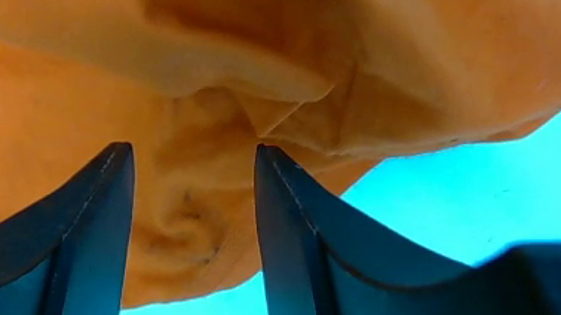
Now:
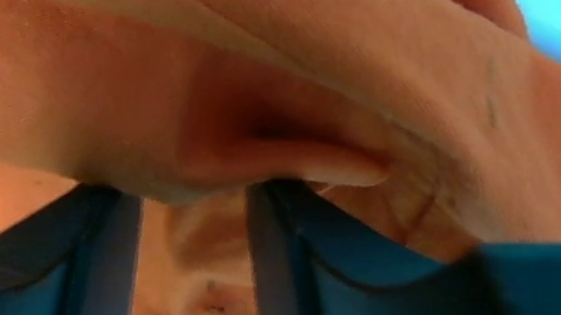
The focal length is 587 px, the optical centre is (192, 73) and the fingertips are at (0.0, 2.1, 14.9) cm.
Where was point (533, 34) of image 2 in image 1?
out of view
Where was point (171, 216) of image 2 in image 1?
[149, 119]
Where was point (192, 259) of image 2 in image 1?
[169, 162]
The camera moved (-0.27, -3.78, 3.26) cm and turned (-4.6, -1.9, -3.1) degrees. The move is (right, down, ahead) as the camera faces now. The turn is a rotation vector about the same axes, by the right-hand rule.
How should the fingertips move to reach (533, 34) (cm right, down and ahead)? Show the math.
Same point in image 1: out of view, so can't triangulate
Estimated depth ≈ 13.6 cm
Right of the camera = (x - centre x) * depth / focal length = (533 - 192) * 13.6 / 587 = 7.9 cm
Down from the camera = (y - centre y) * depth / focal length = (34 - 73) * 13.6 / 587 = -0.9 cm
From the fingertips = (right, down, depth) - fingertips = (7.9, -0.9, 13.6) - (0.0, 2.1, 14.9) = (7.9, -3.0, -1.3) cm
Would closing now pinch that exact spot? no
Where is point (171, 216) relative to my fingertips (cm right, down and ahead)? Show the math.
Same point in image 1: (149, 119)
Lens distortion: small
Corrected for the turn = (149, 119) rotated by (4.6, 1.9, 3.1) degrees = (167, 70)
Disparity in y = 70 - 216 = -146 px
Pixels from centre = 70 - 73 = -3 px
Depth = (focal length * move down - pixels from centre * move ahead) / disparity = (587 * (-3.78) - (-3) * 3.26) / (-146) = (-2218.86 - (-9.78)) / (-146) = -2209.08 / (-146) = 15.1 cm
Right of the camera = (x - centre x) * depth / focal length = (171 - 192) * 15.1 / 587 = -0.5 cm
Down from the camera = (y - centre y) * depth / focal length = (216 - 73) * 15.1 / 587 = 3.7 cm
From the fingertips = (right, down, depth) - fingertips = (-0.5, 3.7, 15.1) - (0.0, 2.1, 14.9) = (-0.5, 1.6, 0.2) cm
Would closing now pinch that exact spot? maybe
